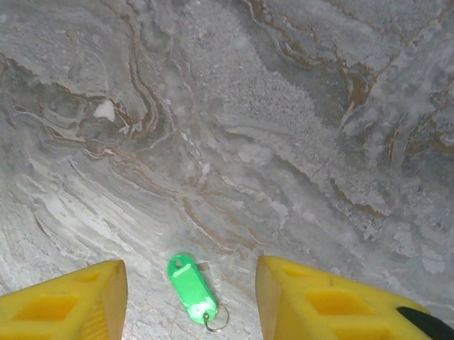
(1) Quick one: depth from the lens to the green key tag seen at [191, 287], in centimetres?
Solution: 22.5 centimetres
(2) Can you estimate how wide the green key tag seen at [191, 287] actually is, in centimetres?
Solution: 2.1 centimetres
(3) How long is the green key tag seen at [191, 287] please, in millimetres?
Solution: 49 millimetres
